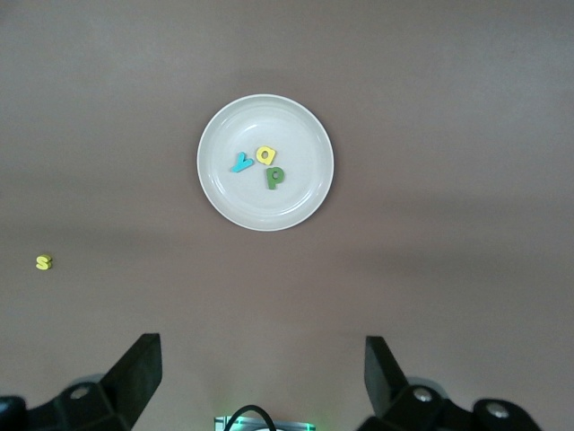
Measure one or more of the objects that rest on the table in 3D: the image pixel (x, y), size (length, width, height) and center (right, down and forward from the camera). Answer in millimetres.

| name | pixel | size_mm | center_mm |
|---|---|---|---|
| white plate | [231, 177] | [195, 192, 20] | [-32, -75, 517] |

